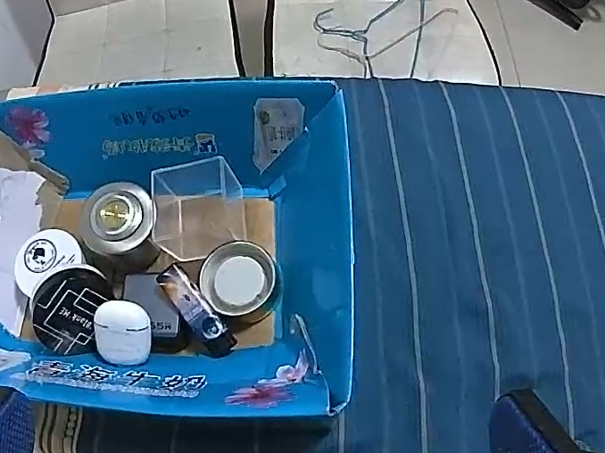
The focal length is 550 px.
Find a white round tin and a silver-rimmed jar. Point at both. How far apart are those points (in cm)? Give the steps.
White round tin: pixel (48, 256), depth ≈ 46.0 cm
Silver-rimmed jar: pixel (238, 278), depth ≈ 44.4 cm
Difference across the image ≈ 17.0 cm
Depth difference = 46.0 - 44.4 = 1.6 cm
Straight-line distance = sqrt(difference across the image^2 + depth difference^2) = sqrt(17.0^2 + 1.6^2) = 17.1 cm
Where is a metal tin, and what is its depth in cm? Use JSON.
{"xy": [120, 218], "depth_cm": 45.6}
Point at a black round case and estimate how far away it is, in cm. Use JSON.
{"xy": [70, 312], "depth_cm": 43.2}
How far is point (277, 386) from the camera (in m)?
0.373
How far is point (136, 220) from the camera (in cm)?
45.5
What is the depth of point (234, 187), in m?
0.492
